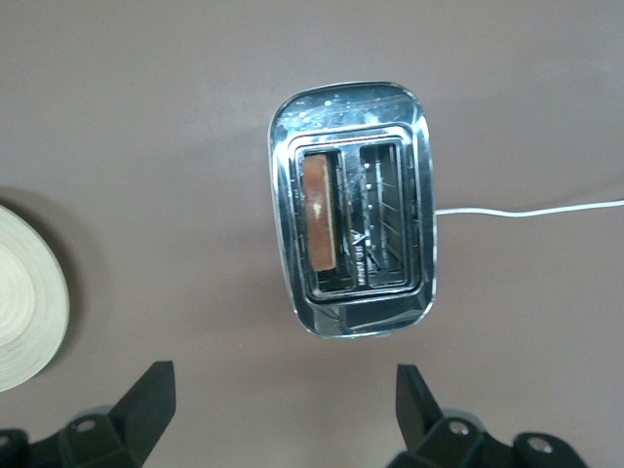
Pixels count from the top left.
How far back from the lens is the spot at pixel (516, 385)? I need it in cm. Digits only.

60.5

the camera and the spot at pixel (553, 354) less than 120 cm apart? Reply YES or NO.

YES

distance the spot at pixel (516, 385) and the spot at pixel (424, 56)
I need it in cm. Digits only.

52.7

